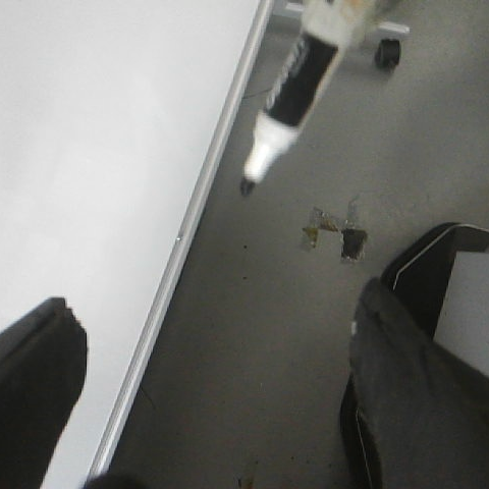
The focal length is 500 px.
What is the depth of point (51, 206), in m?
0.340
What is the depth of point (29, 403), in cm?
8.8
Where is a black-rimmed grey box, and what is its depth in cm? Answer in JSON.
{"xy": [482, 295], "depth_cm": 69.5}
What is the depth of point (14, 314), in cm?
33.7
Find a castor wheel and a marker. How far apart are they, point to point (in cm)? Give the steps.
Castor wheel: pixel (387, 51), depth ≈ 103.9 cm
Marker: pixel (299, 80), depth ≈ 15.6 cm
Gap across the image ≈ 44.8 cm
Depth gap = 103.9 − 15.6 = 88.3 cm
Distance = √(gap across the image² + depth gap²) = √(44.8² + 88.3²) = 99.0 cm
